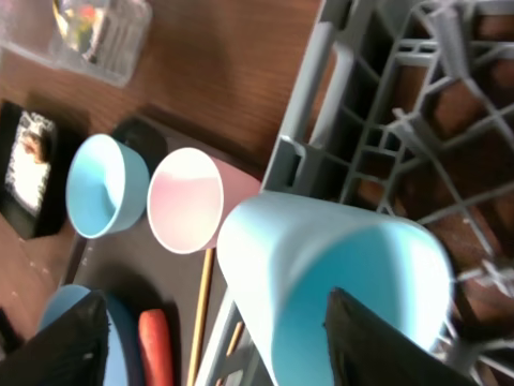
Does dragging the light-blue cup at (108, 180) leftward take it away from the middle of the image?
yes
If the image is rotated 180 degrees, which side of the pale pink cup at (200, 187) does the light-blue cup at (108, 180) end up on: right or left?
right
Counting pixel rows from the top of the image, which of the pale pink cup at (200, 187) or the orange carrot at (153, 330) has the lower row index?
the pale pink cup
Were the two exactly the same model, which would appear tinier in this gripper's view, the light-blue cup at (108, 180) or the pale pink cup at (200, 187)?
the light-blue cup
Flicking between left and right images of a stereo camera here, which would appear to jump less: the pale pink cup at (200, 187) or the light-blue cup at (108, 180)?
the light-blue cup
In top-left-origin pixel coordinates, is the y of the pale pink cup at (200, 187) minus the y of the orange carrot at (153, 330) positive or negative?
negative
